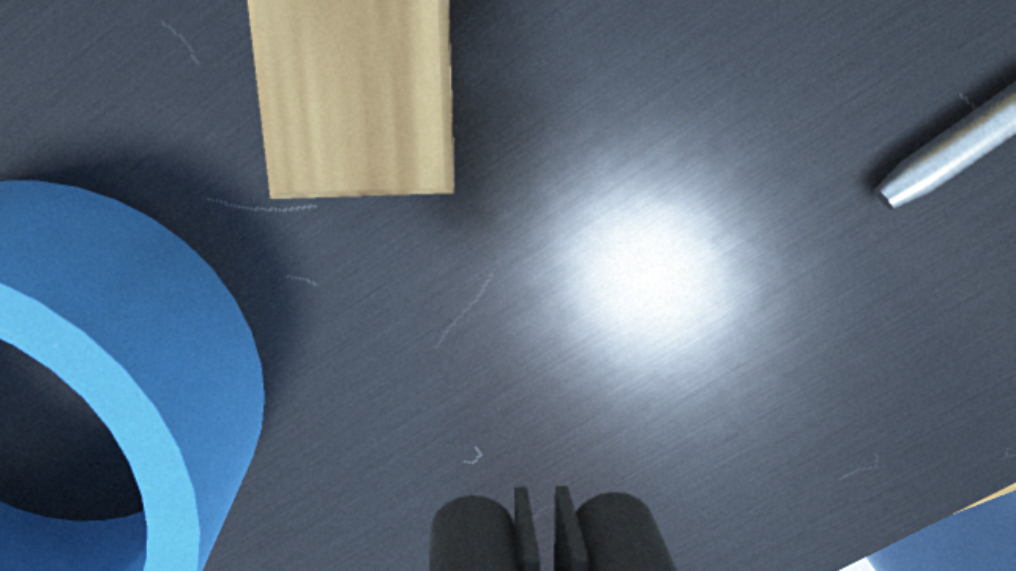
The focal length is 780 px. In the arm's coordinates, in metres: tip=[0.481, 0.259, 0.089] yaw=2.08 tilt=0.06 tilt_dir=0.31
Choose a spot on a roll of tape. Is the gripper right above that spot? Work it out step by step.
Roll of tape: pixel (144, 369)
Where the gripper would land: (502, 313)
Error right in the picture ≈ -0.061 m
Error up in the picture ≈ 0.010 m, ignoring height (the point only appears below the landing spot because of the viewpoint)
Picture right, in the arm's axes = (cos(yaw), sin(yaw)) = (cos(2.08), sin(2.08)) = (-0.487, 0.873)
Picture up, in the arm's axes = (-sin(yaw), cos(yaw)) = (-0.873, -0.487)
Move = error right × picture right + error up × picture up = -0.061 × (-0.487, 0.873) + 0.010 × (-0.873, -0.487) = (0.021, -0.058) m
New position = tip + move = (0.481, 0.259) + (0.021, -0.058) = (0.502, 0.201) m
Length of the move = √(0.021² + (-0.058)²) = 0.062 m
Lined up (within 0.02 m)? 0.062 ≥ 0.02, so no
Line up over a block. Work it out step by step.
Block: pixel (354, 78)
Where the gripper would land: (502, 313)
Error right in the picture ≈ -0.024 m
Error up in the picture ≈ 0.055 m
Picture right, in the arm's axes = (cos(yaw), sin(yaw)) = (cos(2.08), sin(2.08)) = (-0.487, 0.873)
Picture up, in the arm's axes = (-sin(yaw), cos(yaw)) = (-0.873, -0.487)
Move = error right × picture right + error up × picture up = -0.024 × (-0.487, 0.873) + 0.055 × (-0.873, -0.487) = (-0.036, -0.048) m
New position = tip + move = (0.481, 0.259) + (-0.036, -0.048) = (0.445, 0.211) m
Length of the move = √((-0.036)² + (-0.048)²) = 0.060 m
Lined up before moving (within 0.02 m)? 0.060 ≥ 0.02, so no
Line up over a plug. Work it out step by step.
Plug: pixel (952, 150)
Where the gripper would land: (502, 313)
Error right in the picture ≈ 0.086 m
Error up in the picture ≈ 0.035 m
Picture right, in the arm's axes = (cos(yaw), sin(yaw)) = (cos(2.08), sin(2.08)) = (-0.487, 0.873)
Picture up, in the arm's axes = (-sin(yaw), cos(yaw)) = (-0.873, -0.487)
Move = error right × picture right + error up × picture up = 0.086 × (-0.487, 0.873) + 0.035 × (-0.873, -0.487) = (-0.072, 0.058) m
New position = tip + move = (0.481, 0.259) + (-0.072, 0.058) = (0.409, 0.317) m
Length of the move = √((-0.072)² + 0.058²) = 0.092 m
Lined up before moving (within 0.02 m)? 0.092 ≥ 0.02, so no
